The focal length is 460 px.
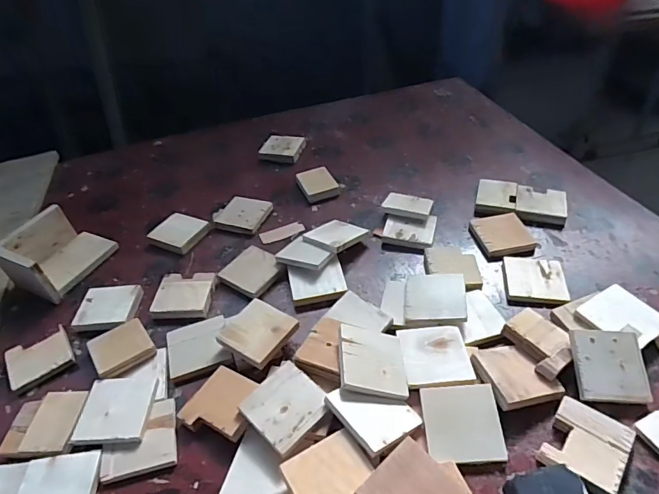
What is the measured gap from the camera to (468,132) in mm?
1102

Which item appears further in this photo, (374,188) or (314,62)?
(314,62)

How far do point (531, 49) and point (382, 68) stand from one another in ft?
2.113

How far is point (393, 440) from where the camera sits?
1.754 feet

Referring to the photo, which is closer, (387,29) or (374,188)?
(374,188)

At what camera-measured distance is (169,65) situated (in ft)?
7.276

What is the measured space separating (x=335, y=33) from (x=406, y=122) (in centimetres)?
159.8

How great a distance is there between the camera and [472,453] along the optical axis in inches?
21.34

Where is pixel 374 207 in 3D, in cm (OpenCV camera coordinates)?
(8.9, -7.8, 90.9)

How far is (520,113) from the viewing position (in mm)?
1889

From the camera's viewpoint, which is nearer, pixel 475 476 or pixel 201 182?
pixel 475 476

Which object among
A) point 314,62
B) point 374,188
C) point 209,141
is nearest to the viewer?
point 374,188

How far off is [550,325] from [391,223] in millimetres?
323

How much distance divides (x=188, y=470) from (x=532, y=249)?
2.029 feet

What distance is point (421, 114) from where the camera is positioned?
119.2 centimetres

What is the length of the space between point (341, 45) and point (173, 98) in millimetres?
956

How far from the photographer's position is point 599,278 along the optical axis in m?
0.745

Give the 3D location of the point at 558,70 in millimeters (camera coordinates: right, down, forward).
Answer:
(868, -672, 1755)

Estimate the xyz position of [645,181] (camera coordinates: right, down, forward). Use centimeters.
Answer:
(144.7, -29.9, 211.7)

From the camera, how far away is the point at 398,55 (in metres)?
2.049

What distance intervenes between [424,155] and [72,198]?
80.3cm

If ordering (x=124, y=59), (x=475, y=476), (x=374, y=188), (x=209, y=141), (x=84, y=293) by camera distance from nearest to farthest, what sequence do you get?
(x=475, y=476), (x=84, y=293), (x=374, y=188), (x=209, y=141), (x=124, y=59)

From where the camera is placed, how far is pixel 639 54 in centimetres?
174.5
